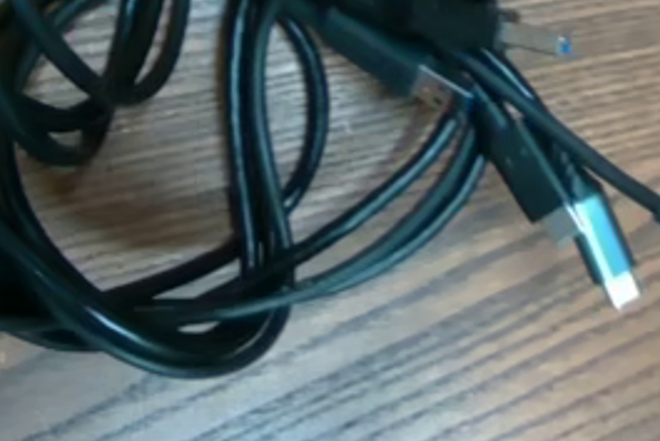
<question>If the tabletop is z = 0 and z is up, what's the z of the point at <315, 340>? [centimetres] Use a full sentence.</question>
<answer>Relative to the tabletop, the height of the point at <315, 340> is 0.0 centimetres.</answer>
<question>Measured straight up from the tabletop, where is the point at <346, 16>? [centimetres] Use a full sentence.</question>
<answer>The point at <346, 16> is 2.4 centimetres above the tabletop.</answer>
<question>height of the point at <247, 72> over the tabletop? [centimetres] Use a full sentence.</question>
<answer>The point at <247, 72> is 2.0 centimetres above the tabletop.</answer>
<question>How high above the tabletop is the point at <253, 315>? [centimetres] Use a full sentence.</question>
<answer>Measured up from the tabletop, the point at <253, 315> is at 2.6 centimetres.</answer>
